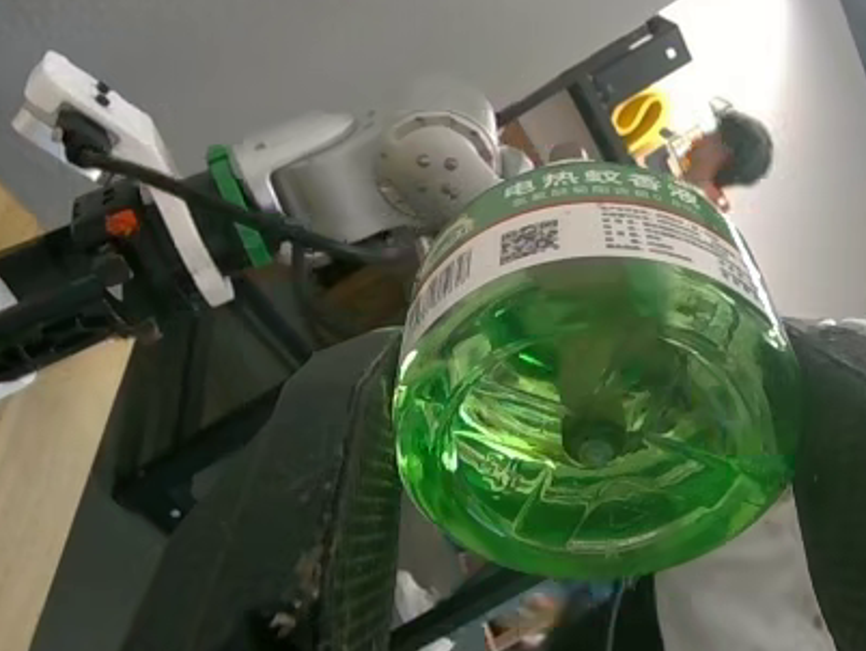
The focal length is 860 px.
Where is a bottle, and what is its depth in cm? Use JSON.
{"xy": [584, 410], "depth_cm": 8.9}
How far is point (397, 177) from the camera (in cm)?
35.5
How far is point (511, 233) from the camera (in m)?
0.091
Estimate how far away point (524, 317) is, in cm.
8.6
